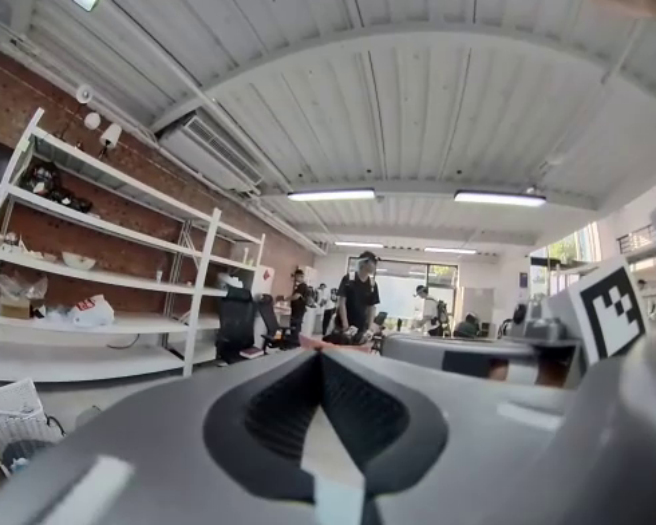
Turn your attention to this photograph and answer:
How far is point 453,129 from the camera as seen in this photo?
1.538 m

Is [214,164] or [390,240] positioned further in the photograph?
[390,240]

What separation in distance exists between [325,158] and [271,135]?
0.716 metres

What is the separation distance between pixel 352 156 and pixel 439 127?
1.006 metres

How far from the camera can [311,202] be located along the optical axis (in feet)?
11.999

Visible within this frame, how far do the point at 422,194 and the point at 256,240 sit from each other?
2.372 m

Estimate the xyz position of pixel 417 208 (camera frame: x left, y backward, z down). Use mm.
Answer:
(-1524, -3253, -911)

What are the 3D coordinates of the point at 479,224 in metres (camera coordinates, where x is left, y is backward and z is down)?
(-2.894, -3.353, -0.695)

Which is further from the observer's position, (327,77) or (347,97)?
(347,97)

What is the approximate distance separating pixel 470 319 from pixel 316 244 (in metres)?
4.171

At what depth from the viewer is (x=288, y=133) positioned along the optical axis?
193.8cm

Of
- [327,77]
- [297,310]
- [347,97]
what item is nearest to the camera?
[327,77]

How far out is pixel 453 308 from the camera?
191.22 inches

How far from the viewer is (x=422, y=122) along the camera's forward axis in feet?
5.111

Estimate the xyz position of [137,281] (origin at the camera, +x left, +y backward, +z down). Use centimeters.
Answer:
(164.1, -132.9, 18.7)

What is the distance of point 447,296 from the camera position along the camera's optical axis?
15.669ft

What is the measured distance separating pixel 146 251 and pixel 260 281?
65.51 inches

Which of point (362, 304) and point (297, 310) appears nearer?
point (362, 304)

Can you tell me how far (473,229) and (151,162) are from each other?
537.6cm

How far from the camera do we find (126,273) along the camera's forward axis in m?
1.597

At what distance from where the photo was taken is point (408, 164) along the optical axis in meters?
2.181

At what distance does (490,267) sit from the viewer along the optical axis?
15.362ft

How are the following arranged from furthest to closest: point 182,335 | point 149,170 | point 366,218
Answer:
1. point 366,218
2. point 182,335
3. point 149,170
